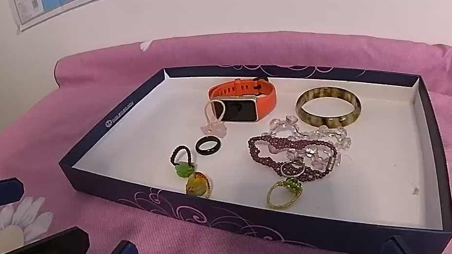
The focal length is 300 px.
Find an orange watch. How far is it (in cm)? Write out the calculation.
Position in the image: (247, 101)
Edges: (213, 101), (276, 98)
Apparent size = √((276 − 213)² + (101 − 98)²) = 63 px
True size ≈ 5.9 cm
Distance = focal length × true size / apparent size = 300 × 5.9 / 63 = 28.1 cm
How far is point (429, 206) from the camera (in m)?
0.174
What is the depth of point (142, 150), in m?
0.267
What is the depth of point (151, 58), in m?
0.424
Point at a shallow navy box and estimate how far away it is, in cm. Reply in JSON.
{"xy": [387, 188], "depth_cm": 19.5}
